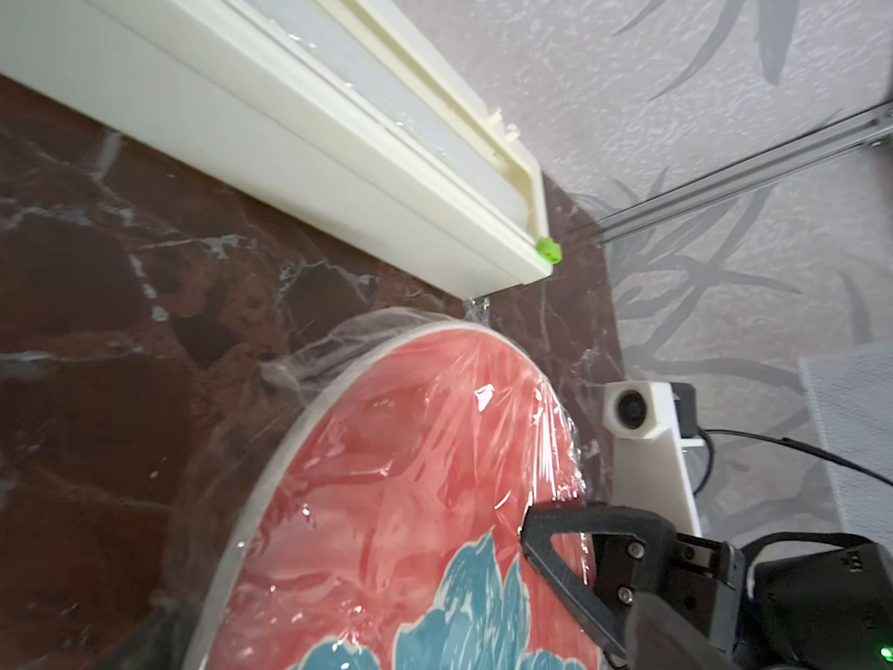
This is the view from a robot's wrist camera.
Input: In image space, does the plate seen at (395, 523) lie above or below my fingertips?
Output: above
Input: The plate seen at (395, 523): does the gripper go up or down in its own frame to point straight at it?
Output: down
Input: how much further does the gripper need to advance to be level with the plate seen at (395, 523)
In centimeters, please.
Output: 5.0 cm
